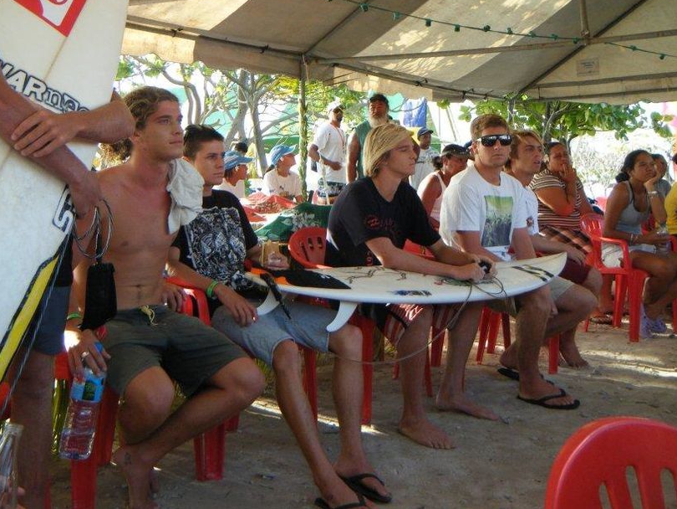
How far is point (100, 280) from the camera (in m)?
2.465
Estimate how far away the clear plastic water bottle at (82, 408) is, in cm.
237.7
